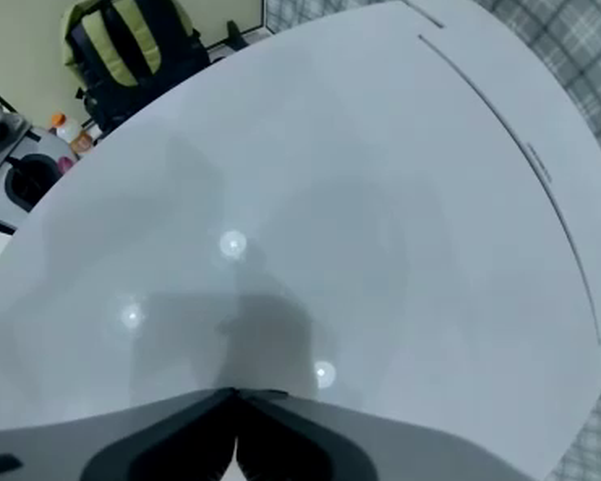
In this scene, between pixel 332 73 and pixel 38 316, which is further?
pixel 332 73

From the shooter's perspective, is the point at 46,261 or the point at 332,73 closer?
the point at 46,261

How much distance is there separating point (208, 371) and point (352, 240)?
0.096m

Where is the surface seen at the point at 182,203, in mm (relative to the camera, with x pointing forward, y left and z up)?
(112, 58, 20)

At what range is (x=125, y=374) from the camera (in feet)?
0.302

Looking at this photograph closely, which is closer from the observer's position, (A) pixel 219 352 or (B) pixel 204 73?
(A) pixel 219 352

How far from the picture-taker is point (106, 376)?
0.089 meters

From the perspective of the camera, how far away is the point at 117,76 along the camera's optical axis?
381mm

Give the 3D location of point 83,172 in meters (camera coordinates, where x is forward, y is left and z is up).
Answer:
(0.106, 0.123, 0.044)

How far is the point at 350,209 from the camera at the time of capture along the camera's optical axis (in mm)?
126

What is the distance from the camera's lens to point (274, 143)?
126 mm

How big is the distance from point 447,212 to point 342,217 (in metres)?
0.063

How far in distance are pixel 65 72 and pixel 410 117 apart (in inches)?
30.39

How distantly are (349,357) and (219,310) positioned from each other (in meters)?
0.068

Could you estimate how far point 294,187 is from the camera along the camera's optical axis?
0.403 feet

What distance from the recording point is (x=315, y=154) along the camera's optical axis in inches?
5.03

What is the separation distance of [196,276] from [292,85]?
0.122 metres

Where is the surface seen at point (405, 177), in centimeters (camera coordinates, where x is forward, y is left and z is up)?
(13.4, -5.8, 3.4)

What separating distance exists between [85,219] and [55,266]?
3.4 cm

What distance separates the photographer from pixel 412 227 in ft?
0.427

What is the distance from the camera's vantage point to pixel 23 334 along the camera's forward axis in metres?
0.080
